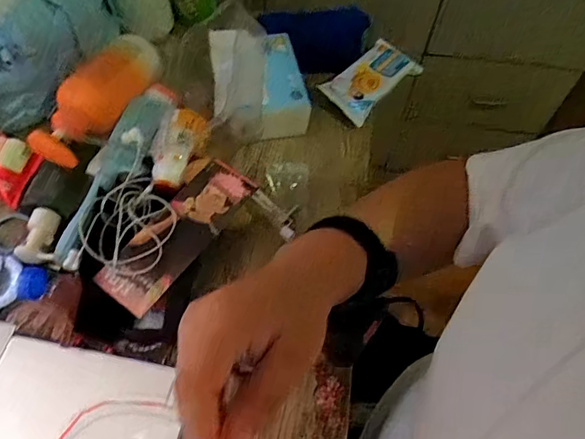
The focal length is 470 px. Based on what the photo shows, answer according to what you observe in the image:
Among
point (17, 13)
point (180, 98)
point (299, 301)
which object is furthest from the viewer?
point (180, 98)

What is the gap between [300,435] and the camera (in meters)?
0.422

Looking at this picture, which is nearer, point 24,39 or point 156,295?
point 156,295

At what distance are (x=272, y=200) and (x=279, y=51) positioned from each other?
0.191 m

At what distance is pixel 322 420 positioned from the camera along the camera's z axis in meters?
0.428

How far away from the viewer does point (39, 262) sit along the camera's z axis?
47.9 centimetres

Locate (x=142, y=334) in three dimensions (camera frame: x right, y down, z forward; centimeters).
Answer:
(-14.3, 11.0, 45.0)

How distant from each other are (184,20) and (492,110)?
67.8 centimetres

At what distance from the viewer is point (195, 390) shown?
21.5cm

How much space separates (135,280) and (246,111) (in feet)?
0.741

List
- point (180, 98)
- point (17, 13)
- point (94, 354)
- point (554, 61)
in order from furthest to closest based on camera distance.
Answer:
point (554, 61) > point (180, 98) > point (17, 13) > point (94, 354)

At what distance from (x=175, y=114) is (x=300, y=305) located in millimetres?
340

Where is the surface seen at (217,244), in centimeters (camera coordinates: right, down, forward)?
(-7.6, 2.6, 48.0)

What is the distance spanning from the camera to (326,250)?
31.6 centimetres

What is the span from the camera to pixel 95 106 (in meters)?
0.542

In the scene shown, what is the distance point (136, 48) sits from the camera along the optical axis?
58.3 centimetres

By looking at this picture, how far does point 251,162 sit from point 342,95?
0.503 ft

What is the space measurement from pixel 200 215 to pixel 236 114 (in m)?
0.135

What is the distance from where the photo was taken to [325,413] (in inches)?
17.03

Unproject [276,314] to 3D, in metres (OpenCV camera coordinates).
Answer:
(-0.009, 0.053, 0.260)

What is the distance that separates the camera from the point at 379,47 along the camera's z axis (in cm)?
65.5

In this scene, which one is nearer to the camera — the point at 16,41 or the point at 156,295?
the point at 156,295

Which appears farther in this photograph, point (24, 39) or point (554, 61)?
point (554, 61)
